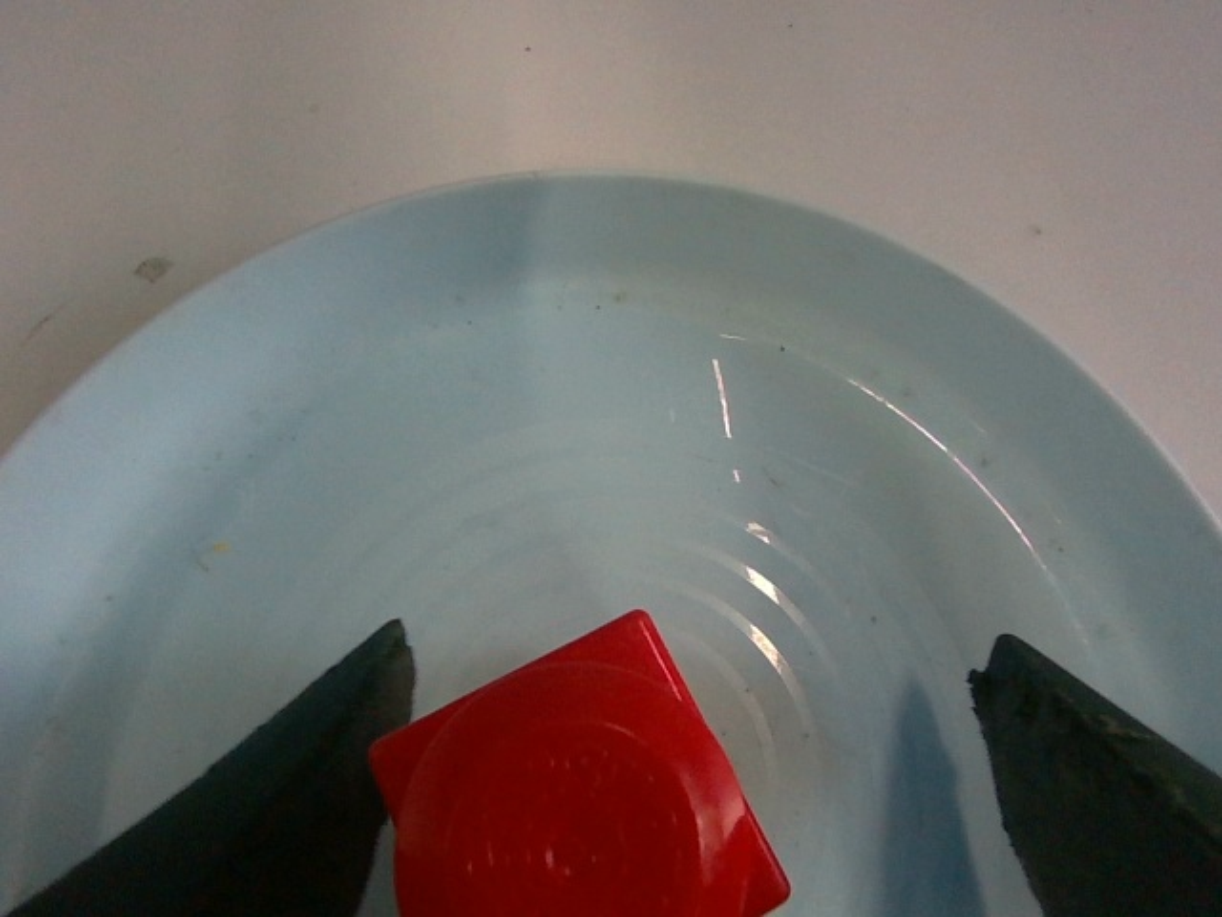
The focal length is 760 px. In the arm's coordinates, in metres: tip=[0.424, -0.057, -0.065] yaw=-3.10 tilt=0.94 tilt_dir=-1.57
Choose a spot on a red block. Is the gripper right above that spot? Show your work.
Red block: at (575, 774)
Going straight down, the gripper lands at: (678, 663)
Offset right in the image ≈ -0.014 m
Offset up in the image ≈ -0.017 m
Image right, in the arm's axes = (cos(yaw), sin(yaw)) = (cos(-3.10), sin(-3.10)) = (-0.999, -0.042)
Image up, in the arm's axes = (-sin(yaw), cos(yaw)) = (0.042, -0.999)
Move = offset right × image right + offset up × image up = -0.014 × (-0.999, -0.042) + (-0.017) × (0.042, -0.999) = (0.013, 0.018) m
Target = tip + move = (0.424, -0.057) + (0.013, 0.018) = (0.437, -0.039) m
Length of the move = √(0.013² + 0.018²) = 0.022 m
Lined up (within 0.02 m)? 0.022 ≥ 0.02, so no
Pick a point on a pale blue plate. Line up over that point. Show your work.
Pale blue plate: at (384, 383)
Going straight down, the gripper lands at: (678, 663)
Offset right in the image ≈ -0.048 m
Offset up in the image ≈ 0.044 m
Image right, in the arm's axes = (cos(yaw), sin(yaw)) = (cos(-3.10), sin(-3.10)) = (-0.999, -0.042)
Image up, in the arm's axes = (-sin(yaw), cos(yaw)) = (0.042, -0.999)
Move = offset right × image right + offset up × image up = -0.048 × (-0.999, -0.042) + 0.044 × (0.042, -0.999) = (0.050, -0.042) m
Target = tip + move = (0.424, -0.057) + (0.050, -0.042) = (0.474, -0.099) m
Length of the move = √(0.050² + (-0.042)²) = 0.065 m
Lined up before the move (within 0.02 m)? 0.065 ≥ 0.02, so no
